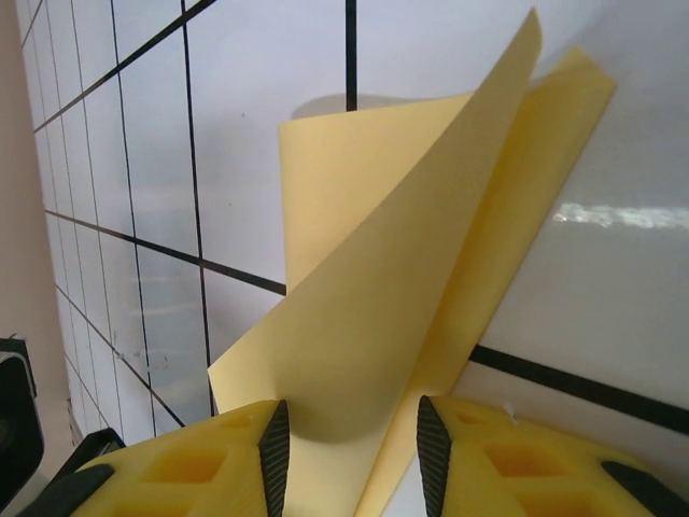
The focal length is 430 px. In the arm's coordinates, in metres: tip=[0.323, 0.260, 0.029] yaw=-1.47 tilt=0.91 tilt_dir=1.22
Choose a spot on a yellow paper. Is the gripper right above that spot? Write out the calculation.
Yellow paper: pixel (558, 115)
Going straight down, the gripper lands at: (385, 406)
Error right in the picture ≈ 0.035 m
Error up in the picture ≈ 0.060 m
Picture right, in the arm's axes = (cos(yaw), sin(yaw)) = (cos(-1.47), sin(-1.47)) = (0.101, -0.995)
Picture up, in the arm's axes = (-sin(yaw), cos(yaw)) = (0.995, 0.101)
Move = error right × picture right + error up × picture up = 0.035 × (0.101, -0.995) + 0.060 × (0.995, 0.101) = (0.063, -0.029) m
New position = tip + move = (0.323, 0.260) + (0.063, -0.029) = (0.386, 0.231) m
Length of the move = √(0.063² + (-0.029)²) = 0.069 m
Lined up (within 0.02 m)? 0.069 ≥ 0.02, so no
